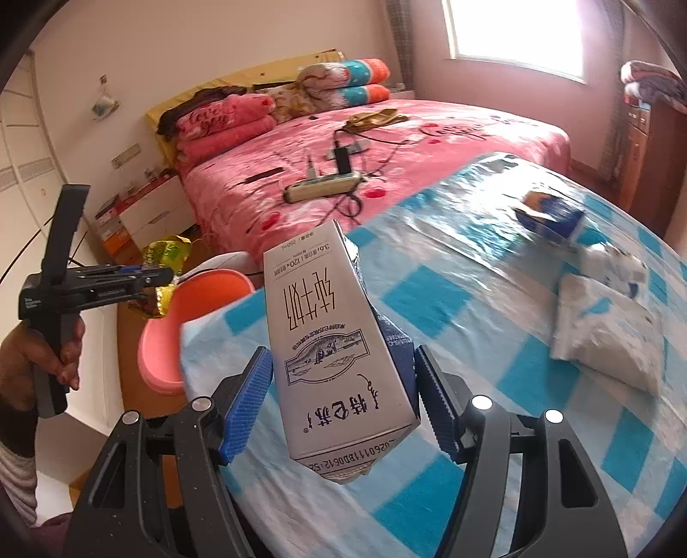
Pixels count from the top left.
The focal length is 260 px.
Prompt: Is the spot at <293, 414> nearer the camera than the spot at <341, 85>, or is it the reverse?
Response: spot at <293, 414>

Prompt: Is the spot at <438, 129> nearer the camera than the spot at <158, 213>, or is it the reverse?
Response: spot at <438, 129>

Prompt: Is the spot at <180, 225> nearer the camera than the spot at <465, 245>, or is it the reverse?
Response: spot at <465, 245>

